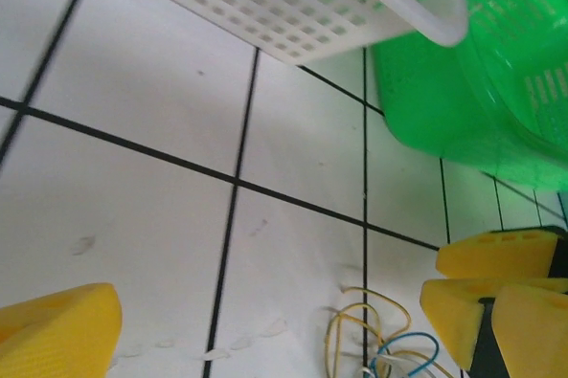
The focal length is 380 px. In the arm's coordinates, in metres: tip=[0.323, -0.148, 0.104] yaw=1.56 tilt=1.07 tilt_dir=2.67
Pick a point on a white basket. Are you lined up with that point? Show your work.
White basket: at (303, 3)
Going straight down, the gripper lands at: (162, 318)
Error right in the image ≈ 0.021 m
Error up in the image ≈ 0.142 m
Image right, in the arm's axes = (cos(yaw), sin(yaw)) = (cos(1.56), sin(1.56)) = (0.011, 1.000)
Image up, in the arm's axes = (-sin(yaw), cos(yaw)) = (-1.000, 0.011)
Move = error right × image right + error up × image up = 0.021 × (0.011, 1.000) + 0.142 × (-1.000, 0.011) = (-0.142, 0.023) m
Goal = tip + move = (0.323, -0.148) + (-0.142, 0.023) = (0.181, -0.125) m
Length of the move = √((-0.142)² + 0.023²) = 0.144 m
Lined up (within 0.02 m)? 0.144 ≥ 0.02, so no
